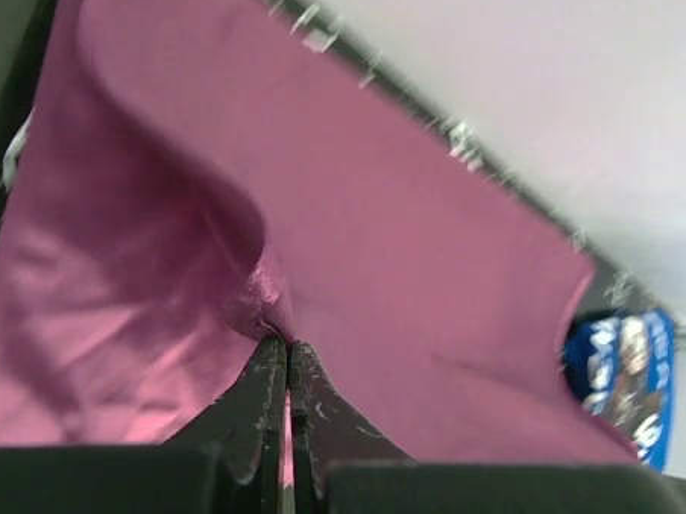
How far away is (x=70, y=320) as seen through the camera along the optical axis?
0.237 meters

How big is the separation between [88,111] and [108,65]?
2.1 cm

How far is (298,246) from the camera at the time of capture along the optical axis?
13.02 inches

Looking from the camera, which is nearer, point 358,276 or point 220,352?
point 220,352

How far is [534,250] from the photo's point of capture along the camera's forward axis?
52.8 cm

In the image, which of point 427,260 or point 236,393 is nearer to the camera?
point 236,393

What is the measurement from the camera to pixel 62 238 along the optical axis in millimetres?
234

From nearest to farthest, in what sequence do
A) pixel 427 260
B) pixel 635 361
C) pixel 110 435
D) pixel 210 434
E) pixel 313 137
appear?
1. pixel 210 434
2. pixel 110 435
3. pixel 313 137
4. pixel 427 260
5. pixel 635 361

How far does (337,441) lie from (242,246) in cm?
21.5

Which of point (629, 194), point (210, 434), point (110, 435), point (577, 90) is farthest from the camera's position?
point (629, 194)

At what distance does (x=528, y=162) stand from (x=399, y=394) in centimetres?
21.6

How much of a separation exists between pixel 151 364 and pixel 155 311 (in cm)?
2.4

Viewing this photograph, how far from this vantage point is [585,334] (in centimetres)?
56.6

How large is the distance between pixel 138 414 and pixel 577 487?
0.835 ft

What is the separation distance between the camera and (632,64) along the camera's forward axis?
334 millimetres

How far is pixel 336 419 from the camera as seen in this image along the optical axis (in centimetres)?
9.3

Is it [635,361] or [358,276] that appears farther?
[635,361]

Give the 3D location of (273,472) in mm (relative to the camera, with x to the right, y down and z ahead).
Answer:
(-9, 27, 74)

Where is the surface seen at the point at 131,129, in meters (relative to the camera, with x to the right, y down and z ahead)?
(-0.093, -0.056, 0.256)

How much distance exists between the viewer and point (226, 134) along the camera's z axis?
293 mm

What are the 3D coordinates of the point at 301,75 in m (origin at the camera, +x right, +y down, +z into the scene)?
(-0.024, -0.101, 0.330)

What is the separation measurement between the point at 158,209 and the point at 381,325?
0.175m

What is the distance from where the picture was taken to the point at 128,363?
0.255 metres
